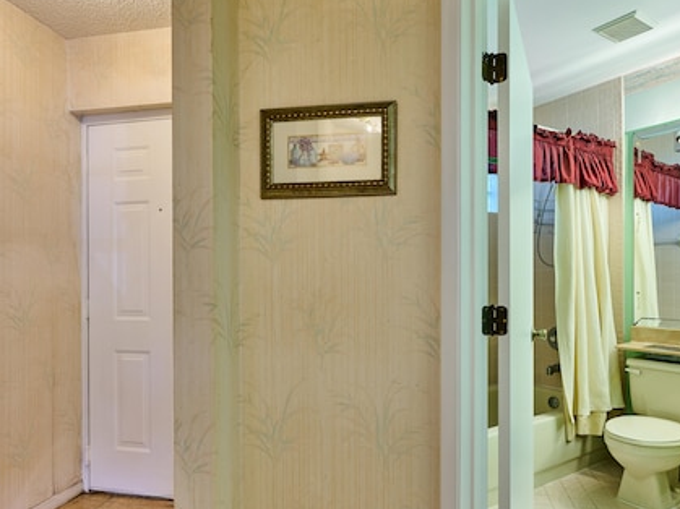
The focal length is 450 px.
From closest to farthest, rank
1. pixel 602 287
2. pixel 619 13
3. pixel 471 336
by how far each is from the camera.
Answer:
pixel 471 336
pixel 619 13
pixel 602 287

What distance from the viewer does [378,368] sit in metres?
1.42

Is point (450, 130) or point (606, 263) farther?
point (606, 263)

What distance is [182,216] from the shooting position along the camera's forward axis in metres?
1.39

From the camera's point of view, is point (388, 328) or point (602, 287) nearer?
point (388, 328)

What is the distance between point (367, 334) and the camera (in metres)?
1.44

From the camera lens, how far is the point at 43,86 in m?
2.52

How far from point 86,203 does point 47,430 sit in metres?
1.24

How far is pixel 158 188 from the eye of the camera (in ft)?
8.48

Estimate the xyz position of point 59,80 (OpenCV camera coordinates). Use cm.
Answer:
(-150, -93, 262)

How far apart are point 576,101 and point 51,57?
3.17 meters

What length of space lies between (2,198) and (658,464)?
3.40 m

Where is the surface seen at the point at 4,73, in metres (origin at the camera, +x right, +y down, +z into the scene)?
(-1.57, -0.85, 2.32)

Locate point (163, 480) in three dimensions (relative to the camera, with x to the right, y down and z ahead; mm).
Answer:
(-962, 1253, 2508)

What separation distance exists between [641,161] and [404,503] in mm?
2525

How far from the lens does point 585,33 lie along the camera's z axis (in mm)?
2346

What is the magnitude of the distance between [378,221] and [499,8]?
76cm

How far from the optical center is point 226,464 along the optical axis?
1415mm

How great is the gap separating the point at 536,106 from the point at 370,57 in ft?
7.51

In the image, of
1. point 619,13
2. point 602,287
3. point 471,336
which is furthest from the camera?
point 602,287

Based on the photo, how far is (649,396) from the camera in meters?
2.37

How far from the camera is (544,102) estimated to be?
3.21 metres

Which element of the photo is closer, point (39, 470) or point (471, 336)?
point (471, 336)
